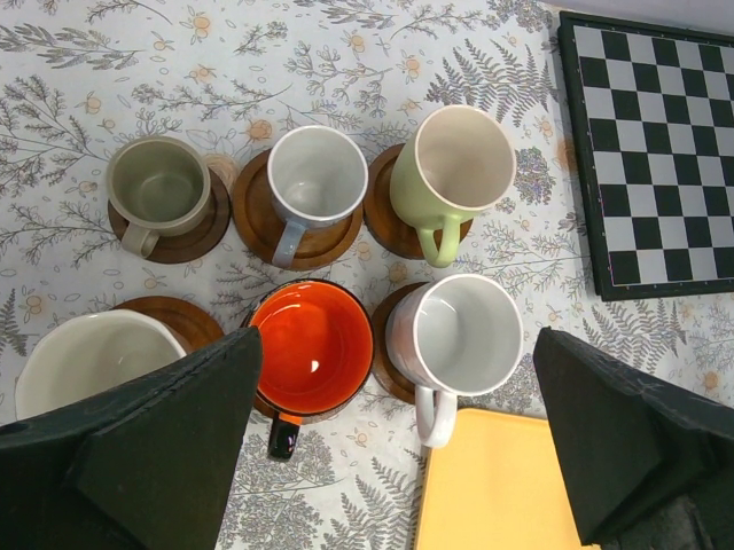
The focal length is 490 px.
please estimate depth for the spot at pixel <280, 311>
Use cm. 39.7cm
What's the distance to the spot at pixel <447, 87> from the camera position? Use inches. 19.2in
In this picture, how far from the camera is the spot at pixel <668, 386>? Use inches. 3.7in
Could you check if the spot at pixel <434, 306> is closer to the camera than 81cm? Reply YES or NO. YES
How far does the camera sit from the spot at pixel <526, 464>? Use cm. 44.2cm
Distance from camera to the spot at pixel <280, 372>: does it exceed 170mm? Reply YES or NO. YES
